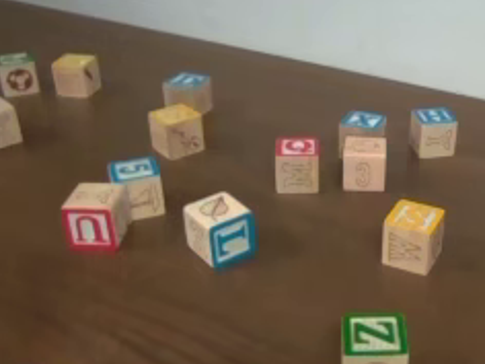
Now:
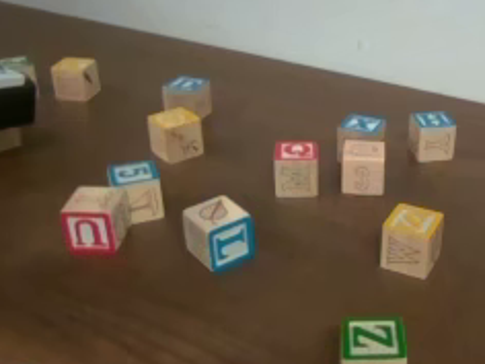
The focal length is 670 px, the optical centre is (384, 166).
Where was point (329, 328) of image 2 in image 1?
[330, 324]
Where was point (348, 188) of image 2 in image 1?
[349, 184]
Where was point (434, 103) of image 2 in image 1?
[435, 100]
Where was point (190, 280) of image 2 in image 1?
[190, 277]
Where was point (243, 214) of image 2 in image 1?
[244, 211]
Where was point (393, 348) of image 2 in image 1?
[395, 344]
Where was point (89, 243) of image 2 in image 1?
[90, 240]
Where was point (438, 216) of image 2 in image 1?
[440, 213]
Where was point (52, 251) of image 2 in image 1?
[52, 248]
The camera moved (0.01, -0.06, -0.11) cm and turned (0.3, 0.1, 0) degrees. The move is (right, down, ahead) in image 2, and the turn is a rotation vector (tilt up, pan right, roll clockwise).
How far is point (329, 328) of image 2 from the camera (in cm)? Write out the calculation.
Match in image 1: (330, 324)
Lens distortion: small
With the camera's turn undone = (330, 324) rotated by (-0.3, -0.1, 0) degrees = (329, 328)
Shift in x = 329 − 329 = 0 px, too small to triangulate
Depth ≈ 36.7 cm
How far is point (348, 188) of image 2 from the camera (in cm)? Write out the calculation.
Match in image 1: (349, 184)
Lens distortion: small
With the camera's turn undone = (349, 184) rotated by (-0.3, -0.1, 0) degrees = (348, 188)
Shift in x = 348 − 348 = 0 px, too small to triangulate
Depth ≈ 49.2 cm
